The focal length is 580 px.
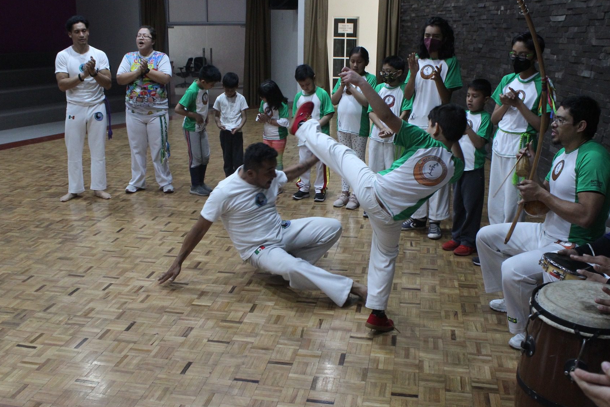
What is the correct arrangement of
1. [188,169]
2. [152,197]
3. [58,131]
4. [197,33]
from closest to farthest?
[152,197], [188,169], [58,131], [197,33]

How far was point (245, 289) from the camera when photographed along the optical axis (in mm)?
3652

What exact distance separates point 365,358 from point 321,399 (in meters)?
0.43

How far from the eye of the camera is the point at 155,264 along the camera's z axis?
400cm

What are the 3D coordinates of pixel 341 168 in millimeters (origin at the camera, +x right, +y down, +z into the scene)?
(199, -194, 3216)

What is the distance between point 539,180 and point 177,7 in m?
11.2

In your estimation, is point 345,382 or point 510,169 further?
point 510,169

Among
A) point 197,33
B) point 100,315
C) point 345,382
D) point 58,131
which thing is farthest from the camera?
point 197,33

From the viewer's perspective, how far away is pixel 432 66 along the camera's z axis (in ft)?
15.3

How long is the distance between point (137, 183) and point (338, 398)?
12.7ft

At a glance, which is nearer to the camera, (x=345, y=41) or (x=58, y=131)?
(x=58, y=131)

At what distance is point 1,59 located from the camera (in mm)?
11052

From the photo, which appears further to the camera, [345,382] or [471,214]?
[471,214]

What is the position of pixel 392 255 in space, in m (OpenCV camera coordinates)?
(0.47, 0.28, 3.10)

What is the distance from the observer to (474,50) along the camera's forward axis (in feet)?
26.1

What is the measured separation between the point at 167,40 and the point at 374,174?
10807mm

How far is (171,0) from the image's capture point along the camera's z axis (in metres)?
12.9

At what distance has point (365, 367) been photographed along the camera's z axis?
9.22 feet

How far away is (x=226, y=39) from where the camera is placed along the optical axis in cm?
1497

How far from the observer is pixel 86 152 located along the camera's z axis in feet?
24.7

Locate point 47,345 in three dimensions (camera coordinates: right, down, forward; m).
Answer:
(-1.33, 0.73, 2.94)

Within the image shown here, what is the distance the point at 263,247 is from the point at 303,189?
210 cm

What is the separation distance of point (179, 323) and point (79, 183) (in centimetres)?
286
